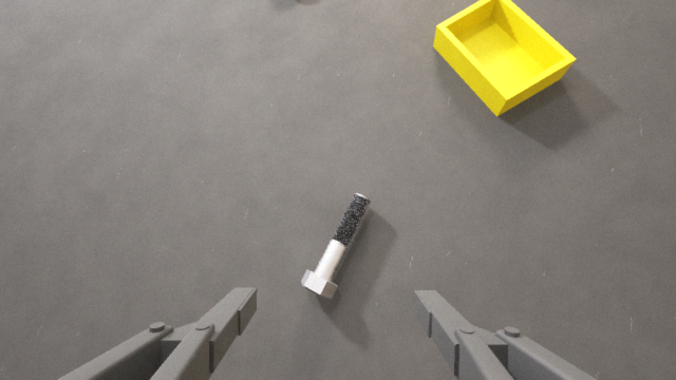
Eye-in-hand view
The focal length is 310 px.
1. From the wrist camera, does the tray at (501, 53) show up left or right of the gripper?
right
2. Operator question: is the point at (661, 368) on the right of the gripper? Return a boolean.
true
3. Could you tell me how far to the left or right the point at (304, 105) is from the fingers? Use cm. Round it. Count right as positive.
-4
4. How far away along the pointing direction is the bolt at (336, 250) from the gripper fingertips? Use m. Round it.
0.16
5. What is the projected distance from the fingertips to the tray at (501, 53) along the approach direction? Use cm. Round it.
23
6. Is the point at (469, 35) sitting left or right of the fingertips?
right
